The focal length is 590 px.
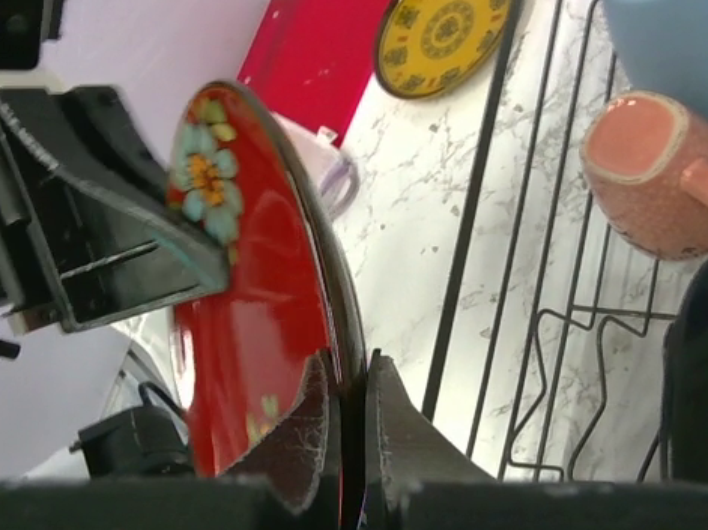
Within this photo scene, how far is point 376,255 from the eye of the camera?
0.505 metres

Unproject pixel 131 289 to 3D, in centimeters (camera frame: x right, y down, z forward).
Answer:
(-8.7, 1.0, 23.1)

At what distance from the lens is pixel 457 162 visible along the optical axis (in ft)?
1.548

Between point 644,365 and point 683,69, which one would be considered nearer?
point 683,69

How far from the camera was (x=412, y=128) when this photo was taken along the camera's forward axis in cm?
51.9

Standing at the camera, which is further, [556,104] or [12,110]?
[556,104]

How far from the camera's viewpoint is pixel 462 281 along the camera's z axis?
43.5 centimetres

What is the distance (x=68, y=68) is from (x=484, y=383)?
0.544 meters

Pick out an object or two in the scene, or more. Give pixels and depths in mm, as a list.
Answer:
- salmon cup (662,173): 249 mm

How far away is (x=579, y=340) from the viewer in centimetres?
36.3

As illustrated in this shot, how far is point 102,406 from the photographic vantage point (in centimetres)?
76.9

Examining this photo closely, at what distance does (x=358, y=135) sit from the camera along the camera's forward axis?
56.7cm

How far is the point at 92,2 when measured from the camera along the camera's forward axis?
631 mm

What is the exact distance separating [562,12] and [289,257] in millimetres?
372

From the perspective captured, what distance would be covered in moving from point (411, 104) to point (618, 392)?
0.307 m

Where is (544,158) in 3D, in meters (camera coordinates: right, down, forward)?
(0.136, -0.076, 0.417)

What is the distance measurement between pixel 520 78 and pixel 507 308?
18.1 centimetres

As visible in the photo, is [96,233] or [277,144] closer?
[277,144]
